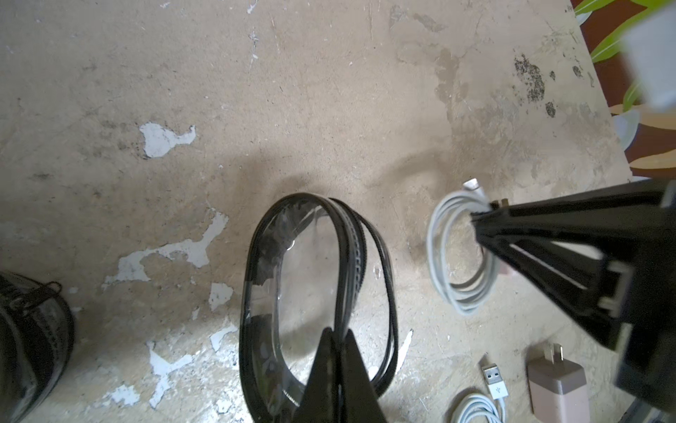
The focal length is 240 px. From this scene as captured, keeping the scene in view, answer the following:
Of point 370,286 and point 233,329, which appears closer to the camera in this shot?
point 233,329

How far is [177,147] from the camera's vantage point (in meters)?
0.151

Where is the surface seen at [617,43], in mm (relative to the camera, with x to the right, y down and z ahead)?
(433, -238, 364)

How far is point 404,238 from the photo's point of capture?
0.197 metres

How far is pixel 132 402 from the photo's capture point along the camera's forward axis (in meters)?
0.128

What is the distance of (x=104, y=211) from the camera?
5.30 inches

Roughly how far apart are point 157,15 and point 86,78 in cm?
5.9

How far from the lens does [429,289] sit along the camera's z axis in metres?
0.199

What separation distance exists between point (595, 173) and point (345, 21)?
36.0 cm

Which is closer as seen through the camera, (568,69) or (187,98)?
(187,98)

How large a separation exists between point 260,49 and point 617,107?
0.550 m

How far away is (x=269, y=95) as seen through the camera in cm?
17.6

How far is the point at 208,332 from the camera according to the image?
14.3 cm

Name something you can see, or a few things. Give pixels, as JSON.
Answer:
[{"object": "black-rimmed oval case", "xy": [311, 278]}]

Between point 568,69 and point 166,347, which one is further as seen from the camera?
point 568,69

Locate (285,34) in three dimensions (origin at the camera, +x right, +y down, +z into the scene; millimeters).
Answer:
(-39, -129, 187)

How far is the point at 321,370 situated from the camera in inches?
2.82

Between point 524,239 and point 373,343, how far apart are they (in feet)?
0.391
